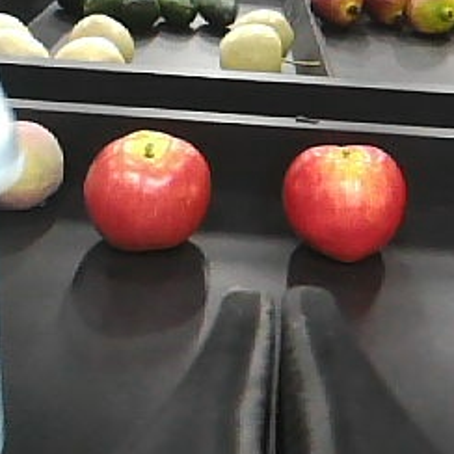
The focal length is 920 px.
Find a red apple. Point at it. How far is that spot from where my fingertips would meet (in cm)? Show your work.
Where the fingertips would meet: at (275, 359), depth ≈ 12.0 cm
Red apple: at (345, 194), depth ≈ 69.8 cm
Ahead = object depth - fingertip depth = 69.8 - 12.0 = 57.8 cm
Right of the fingertips ≈ 5.3 cm
Down from the fingertips ≈ 1.9 cm
Distance = sqrt(ahead^2 + right^2 + down^2) = sqrt(57.8^2 + 5.3^2 + 1.9^2) = 58.1 cm
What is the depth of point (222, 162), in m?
0.825
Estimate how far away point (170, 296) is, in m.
0.669
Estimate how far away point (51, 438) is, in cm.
52.1
